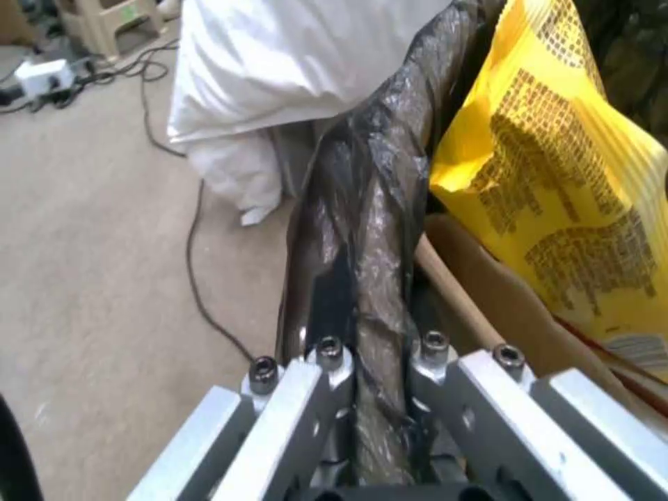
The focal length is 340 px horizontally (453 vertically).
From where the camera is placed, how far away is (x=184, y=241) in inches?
31.61

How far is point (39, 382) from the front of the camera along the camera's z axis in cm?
62.9

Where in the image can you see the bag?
(369,229)

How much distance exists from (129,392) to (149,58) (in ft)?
4.192

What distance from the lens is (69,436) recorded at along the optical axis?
1.855 ft

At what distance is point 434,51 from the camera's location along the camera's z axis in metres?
0.143

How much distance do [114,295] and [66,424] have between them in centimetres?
21.5

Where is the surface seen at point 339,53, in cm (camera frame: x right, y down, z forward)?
(1.2, -24.4, 55.2)

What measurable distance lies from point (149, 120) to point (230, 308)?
2.500 feet

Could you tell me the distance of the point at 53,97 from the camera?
1.325 meters

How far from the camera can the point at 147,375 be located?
0.615 metres

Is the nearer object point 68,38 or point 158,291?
point 158,291

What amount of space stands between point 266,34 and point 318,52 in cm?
9.3

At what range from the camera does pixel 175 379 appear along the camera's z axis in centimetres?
60.6

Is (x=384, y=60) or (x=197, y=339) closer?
(x=384, y=60)

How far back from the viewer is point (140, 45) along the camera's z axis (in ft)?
5.152

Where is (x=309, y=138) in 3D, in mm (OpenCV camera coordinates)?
(-55, -204, 802)

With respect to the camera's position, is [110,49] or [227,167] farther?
[110,49]
